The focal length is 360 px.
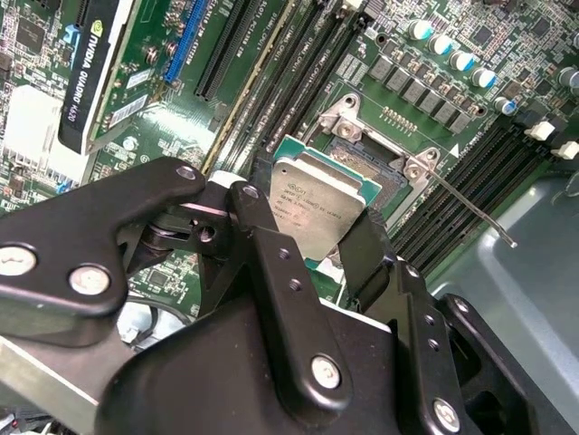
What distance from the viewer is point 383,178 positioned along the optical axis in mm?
206

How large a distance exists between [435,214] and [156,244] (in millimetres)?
171

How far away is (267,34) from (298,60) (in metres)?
0.02

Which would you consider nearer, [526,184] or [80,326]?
[80,326]

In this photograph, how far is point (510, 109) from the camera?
0.583ft

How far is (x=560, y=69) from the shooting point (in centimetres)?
17.6

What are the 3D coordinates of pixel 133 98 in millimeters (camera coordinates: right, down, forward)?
(-62, -47, 144)

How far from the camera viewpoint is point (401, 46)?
173 mm

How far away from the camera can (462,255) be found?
23.2cm

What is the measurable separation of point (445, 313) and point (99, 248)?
10.3 cm

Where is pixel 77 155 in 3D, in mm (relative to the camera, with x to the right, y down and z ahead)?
(-116, -33, 196)

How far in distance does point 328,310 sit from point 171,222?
5.2 cm

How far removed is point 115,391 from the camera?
5.6cm

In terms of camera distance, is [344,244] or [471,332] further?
[344,244]

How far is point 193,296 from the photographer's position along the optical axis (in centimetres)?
25.9

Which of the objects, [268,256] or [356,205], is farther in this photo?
[356,205]

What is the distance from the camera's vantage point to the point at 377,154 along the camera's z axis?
0.655ft
